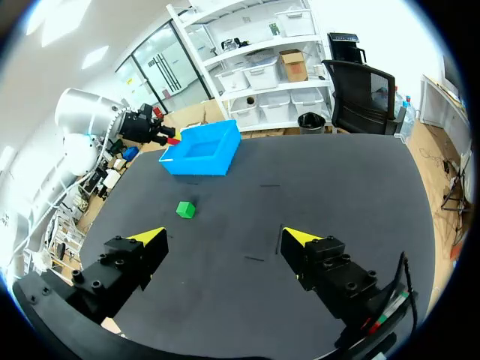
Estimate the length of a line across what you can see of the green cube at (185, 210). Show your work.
Physical size ≈ 4.9 cm
Endpoints: (175, 210), (196, 210)
Size in pixels = 196 - 175 = 21 px
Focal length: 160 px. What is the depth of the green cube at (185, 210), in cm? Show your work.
Distance = focal length · physical size / size in pixels = 160 · 4.9 / 21 = 37.3 cm
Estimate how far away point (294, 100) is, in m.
1.321
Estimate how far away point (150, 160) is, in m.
0.677
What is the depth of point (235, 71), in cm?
122.5
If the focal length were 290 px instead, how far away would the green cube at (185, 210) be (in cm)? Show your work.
Distance = focal length · physical size / size in pixels = 290 · 4.9 / 21 = 67.7 cm
